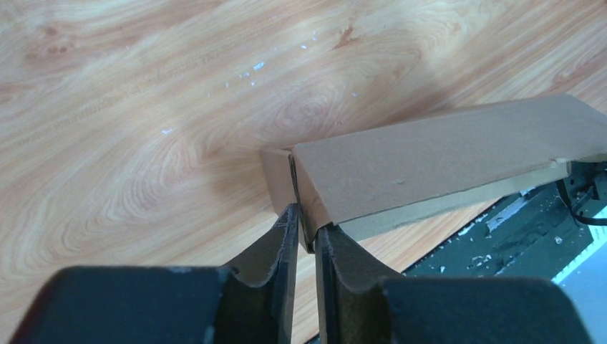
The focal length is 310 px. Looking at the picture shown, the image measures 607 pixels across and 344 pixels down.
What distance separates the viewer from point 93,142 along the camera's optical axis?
195 mm

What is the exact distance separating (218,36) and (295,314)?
0.219m

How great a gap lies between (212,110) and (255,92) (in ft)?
0.111

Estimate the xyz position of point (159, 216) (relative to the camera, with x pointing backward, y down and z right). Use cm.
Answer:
(-21.2, 2.8, -10.3)

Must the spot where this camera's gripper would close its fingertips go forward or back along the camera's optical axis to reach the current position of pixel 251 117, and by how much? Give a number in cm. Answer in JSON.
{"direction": "forward", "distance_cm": 7.6}

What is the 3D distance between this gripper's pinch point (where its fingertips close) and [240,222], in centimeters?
9.6

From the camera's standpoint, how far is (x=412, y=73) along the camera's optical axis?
0.265 meters

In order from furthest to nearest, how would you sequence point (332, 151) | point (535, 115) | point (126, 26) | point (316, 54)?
point (316, 54), point (126, 26), point (535, 115), point (332, 151)

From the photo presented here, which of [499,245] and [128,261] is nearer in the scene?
[128,261]

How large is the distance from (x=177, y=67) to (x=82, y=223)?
0.119 meters

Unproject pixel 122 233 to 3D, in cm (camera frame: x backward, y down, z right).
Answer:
(-20.6, 3.9, -12.5)

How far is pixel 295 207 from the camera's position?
0.139 metres

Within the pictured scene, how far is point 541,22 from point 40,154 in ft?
1.437

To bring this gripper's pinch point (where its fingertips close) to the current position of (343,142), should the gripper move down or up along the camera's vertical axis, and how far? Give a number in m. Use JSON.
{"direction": "up", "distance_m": 0.033}

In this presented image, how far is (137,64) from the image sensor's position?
19.9cm

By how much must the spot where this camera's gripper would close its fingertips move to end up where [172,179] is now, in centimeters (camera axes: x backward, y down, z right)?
(-6.3, -1.4, -9.2)

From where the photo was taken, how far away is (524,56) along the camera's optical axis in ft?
0.996

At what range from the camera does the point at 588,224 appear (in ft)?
1.114

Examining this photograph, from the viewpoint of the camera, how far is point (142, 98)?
0.202m

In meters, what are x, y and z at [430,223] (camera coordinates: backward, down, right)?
(-0.285, 0.044, 0.112)

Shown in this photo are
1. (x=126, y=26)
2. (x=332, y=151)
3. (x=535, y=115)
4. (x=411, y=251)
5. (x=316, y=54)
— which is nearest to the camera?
(x=332, y=151)

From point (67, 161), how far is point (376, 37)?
23.9 centimetres

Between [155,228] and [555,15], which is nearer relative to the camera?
[155,228]

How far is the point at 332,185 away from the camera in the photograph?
0.124m

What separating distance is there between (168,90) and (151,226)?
9.3 cm

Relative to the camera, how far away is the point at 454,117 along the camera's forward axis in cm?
16.6
